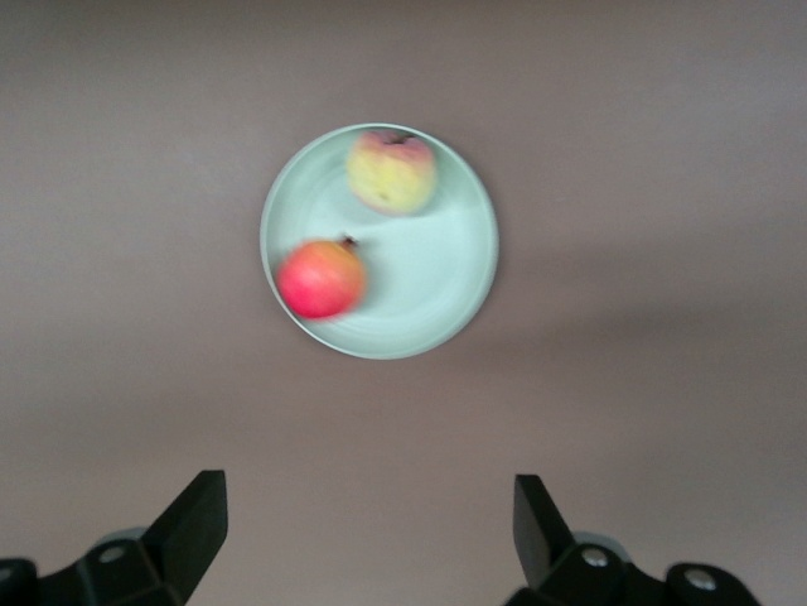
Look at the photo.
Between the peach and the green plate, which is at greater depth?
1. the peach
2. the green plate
2
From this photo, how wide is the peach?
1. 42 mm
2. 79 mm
2
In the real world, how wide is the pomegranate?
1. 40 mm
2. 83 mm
2
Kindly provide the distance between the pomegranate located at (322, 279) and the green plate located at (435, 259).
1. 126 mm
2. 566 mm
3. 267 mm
1
